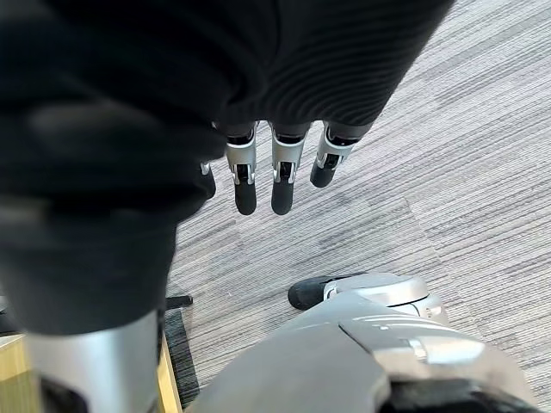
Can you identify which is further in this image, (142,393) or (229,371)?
(229,371)

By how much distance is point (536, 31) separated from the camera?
48.4 centimetres

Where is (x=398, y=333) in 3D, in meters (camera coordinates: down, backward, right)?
(0.049, -0.109, 0.055)

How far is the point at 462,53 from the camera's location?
527 mm

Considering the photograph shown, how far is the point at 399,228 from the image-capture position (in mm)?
517

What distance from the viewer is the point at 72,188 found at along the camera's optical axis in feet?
0.133

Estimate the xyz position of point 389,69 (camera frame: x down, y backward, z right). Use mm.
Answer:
(-38, -67, 31)

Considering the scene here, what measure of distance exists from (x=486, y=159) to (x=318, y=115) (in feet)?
1.851

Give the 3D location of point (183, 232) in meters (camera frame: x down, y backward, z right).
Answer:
(0.042, -0.707, -0.230)

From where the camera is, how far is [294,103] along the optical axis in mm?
75

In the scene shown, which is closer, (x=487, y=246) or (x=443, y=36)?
(x=487, y=246)

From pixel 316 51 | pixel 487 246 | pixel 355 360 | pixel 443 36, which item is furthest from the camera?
pixel 443 36

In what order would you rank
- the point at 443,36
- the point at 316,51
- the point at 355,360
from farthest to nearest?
1. the point at 443,36
2. the point at 355,360
3. the point at 316,51

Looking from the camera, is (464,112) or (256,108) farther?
(464,112)

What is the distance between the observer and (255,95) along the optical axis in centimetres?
6.4

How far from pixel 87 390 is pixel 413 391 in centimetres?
8.4

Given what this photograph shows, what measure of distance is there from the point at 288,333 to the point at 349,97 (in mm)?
86

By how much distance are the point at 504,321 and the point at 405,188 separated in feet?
0.926

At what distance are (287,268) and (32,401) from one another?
1.564 feet

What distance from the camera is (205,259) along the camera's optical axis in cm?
66.7

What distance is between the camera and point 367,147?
56.6 cm

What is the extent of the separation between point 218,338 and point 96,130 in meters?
0.660

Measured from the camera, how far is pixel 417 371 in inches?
3.33
